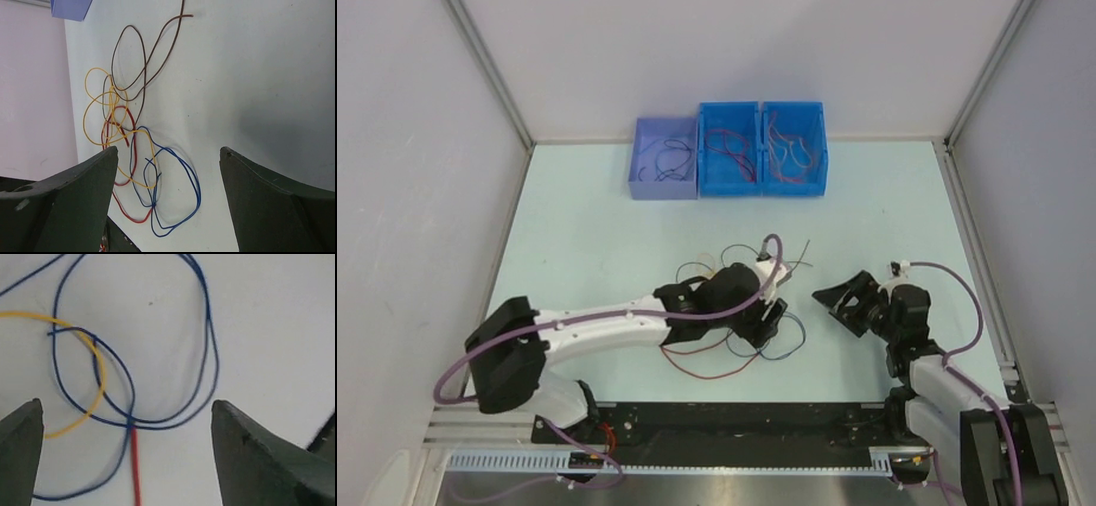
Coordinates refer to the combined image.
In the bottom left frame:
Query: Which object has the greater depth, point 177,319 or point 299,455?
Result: Point 177,319
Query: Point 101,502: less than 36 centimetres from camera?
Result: Yes
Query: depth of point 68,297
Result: 23.6 centimetres
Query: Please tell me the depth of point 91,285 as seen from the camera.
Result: 23.9 centimetres
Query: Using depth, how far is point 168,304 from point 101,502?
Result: 12.3 centimetres
